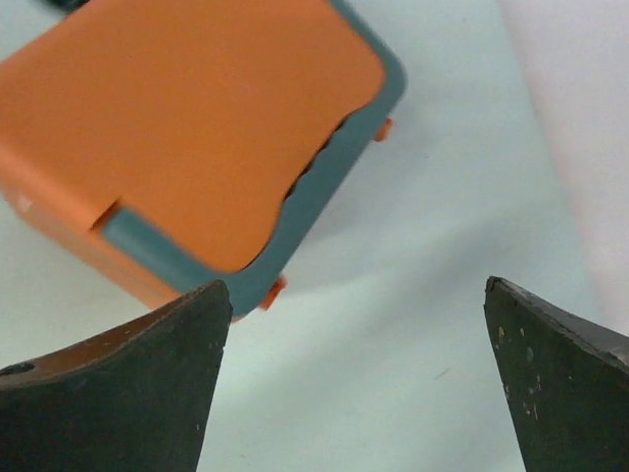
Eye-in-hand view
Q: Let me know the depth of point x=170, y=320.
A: approximately 10.7 centimetres
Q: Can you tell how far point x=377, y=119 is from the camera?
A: approximately 26.8 centimetres
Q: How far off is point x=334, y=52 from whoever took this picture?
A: approximately 26.1 centimetres
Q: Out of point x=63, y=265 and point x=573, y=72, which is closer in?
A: point x=63, y=265
